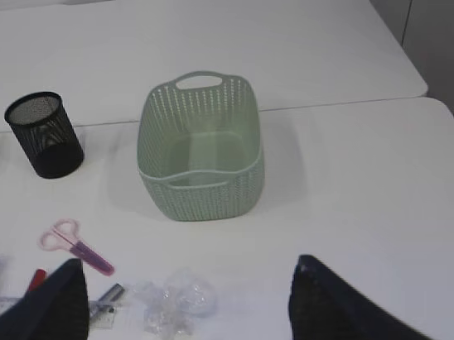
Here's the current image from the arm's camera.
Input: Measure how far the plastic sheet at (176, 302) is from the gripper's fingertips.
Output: 34.6 centimetres away.
